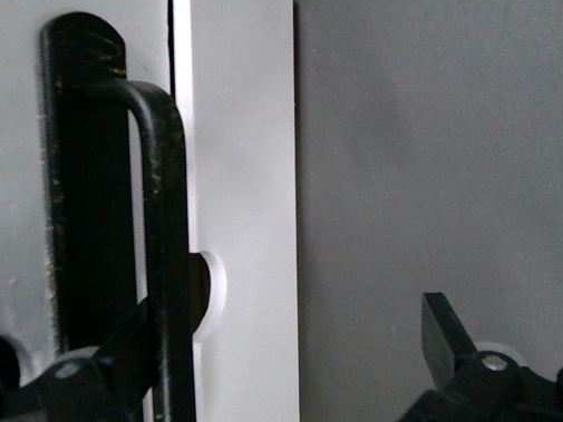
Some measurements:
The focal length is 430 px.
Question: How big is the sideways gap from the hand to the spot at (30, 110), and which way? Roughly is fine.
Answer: About 73 millimetres left, I think.

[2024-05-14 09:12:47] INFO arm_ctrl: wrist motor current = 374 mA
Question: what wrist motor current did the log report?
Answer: 374 mA

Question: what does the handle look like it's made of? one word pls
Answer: Metal

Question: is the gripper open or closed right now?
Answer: The gripper is open, with its two fingers well apart.

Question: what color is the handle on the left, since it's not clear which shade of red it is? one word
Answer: Black

